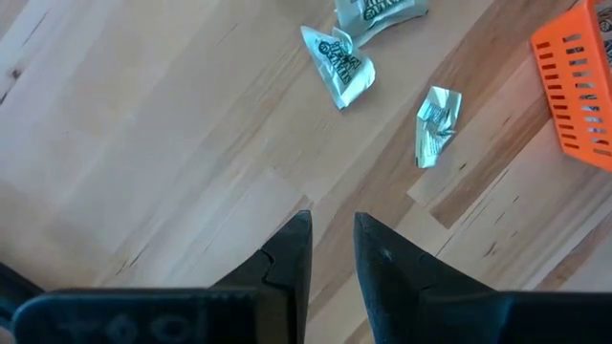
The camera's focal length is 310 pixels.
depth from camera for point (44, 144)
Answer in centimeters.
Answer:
20.4
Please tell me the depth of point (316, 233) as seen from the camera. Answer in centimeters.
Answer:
22.4
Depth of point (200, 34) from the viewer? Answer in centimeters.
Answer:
19.8
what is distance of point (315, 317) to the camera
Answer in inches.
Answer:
9.3
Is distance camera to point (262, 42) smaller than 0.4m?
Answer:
yep
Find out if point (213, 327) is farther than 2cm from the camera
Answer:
yep
